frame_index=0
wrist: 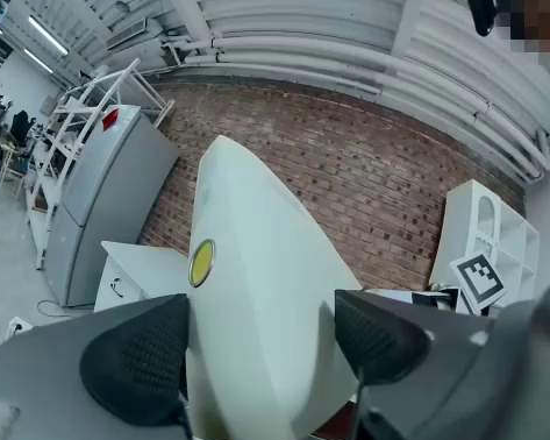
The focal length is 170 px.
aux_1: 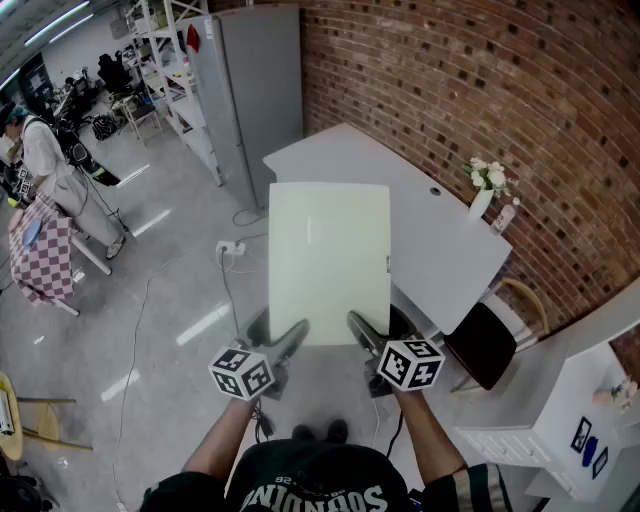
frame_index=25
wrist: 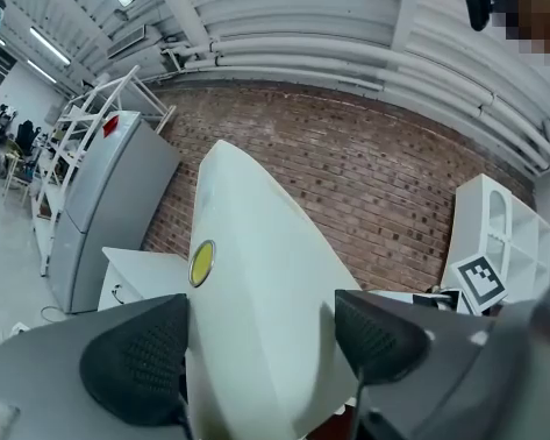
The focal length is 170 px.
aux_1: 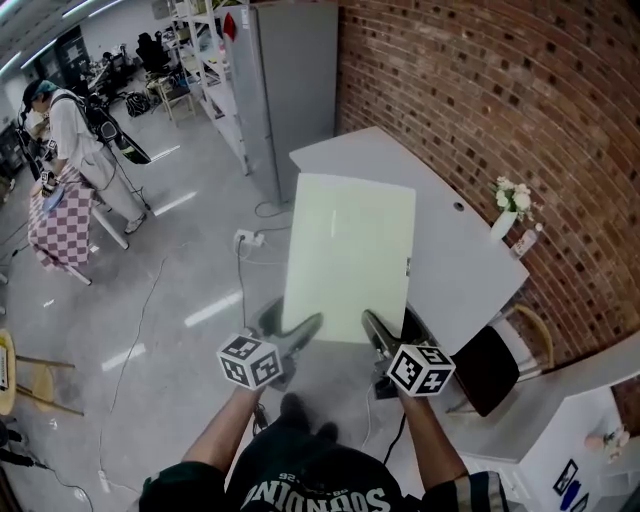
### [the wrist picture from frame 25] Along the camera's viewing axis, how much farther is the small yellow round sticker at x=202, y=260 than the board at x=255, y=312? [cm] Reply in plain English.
2.6 cm.

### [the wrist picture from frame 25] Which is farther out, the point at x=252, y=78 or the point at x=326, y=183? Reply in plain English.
It would be the point at x=252, y=78.

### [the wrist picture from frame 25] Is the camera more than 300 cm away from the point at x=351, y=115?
No.

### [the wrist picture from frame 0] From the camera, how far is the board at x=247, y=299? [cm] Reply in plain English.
It's about 7.0 cm away.

